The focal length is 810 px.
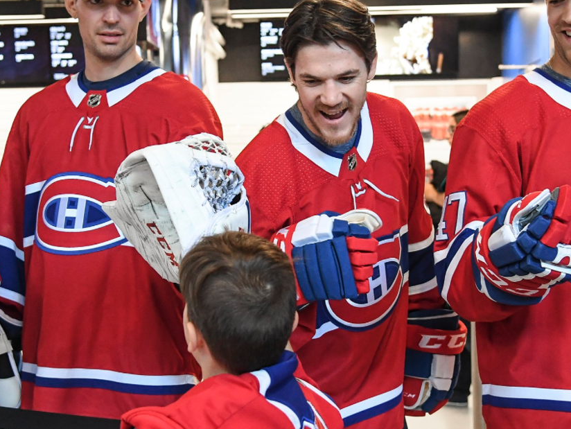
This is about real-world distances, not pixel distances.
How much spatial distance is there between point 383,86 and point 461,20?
5.33 feet

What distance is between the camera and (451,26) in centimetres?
777

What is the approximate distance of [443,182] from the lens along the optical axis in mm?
4694

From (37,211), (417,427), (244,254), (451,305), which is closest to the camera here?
(244,254)

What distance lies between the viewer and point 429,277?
2024 millimetres

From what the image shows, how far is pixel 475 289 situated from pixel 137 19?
1.15 metres

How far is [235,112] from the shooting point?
9735 millimetres

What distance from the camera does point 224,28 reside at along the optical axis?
10.2 metres

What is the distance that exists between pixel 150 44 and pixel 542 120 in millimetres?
3372

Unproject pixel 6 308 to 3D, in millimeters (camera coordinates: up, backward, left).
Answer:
(-242, -2111, 722)

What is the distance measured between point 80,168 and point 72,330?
399mm

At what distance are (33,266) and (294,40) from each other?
2.86 ft

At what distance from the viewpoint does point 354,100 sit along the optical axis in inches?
68.4

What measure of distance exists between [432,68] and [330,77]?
657cm

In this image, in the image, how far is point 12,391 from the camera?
2.03 meters

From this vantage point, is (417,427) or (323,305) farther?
(417,427)

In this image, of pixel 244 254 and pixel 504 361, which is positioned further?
pixel 504 361

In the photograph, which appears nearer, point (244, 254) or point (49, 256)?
point (244, 254)

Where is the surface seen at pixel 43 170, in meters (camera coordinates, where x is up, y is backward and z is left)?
(0.11, -2.04, 0.61)

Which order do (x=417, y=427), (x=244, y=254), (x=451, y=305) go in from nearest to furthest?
(x=244, y=254)
(x=451, y=305)
(x=417, y=427)

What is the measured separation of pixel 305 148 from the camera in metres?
1.81

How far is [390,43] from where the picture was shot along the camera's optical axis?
7.81 m

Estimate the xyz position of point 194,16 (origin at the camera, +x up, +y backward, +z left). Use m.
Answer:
(1.43, -5.83, 0.66)
